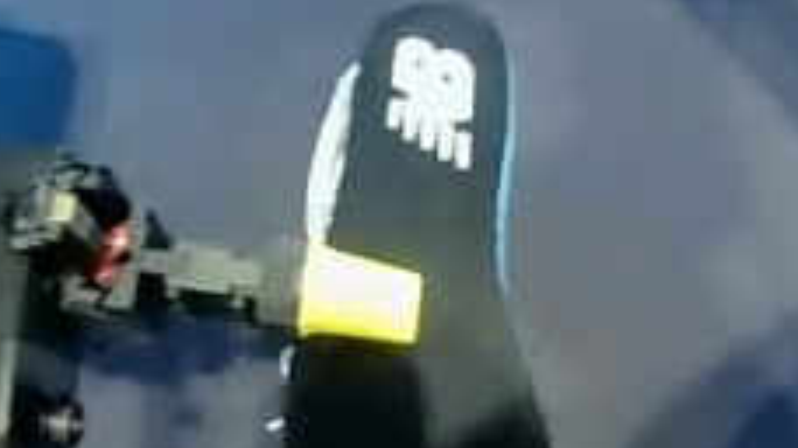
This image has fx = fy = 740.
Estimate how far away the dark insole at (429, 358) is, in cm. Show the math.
Real span ≈ 7.4 cm
Opposite edges: (288, 375), (518, 349)
Span in the image = √((518 − 288)² + (375 − 349)²) = 231 px
Distance from the camera = focal length × real span ÷ span in the image = 740 × 7.4 ÷ 231 = 23.7 cm
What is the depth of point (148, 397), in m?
0.458
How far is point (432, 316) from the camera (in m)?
0.237
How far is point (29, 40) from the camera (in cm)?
48.4
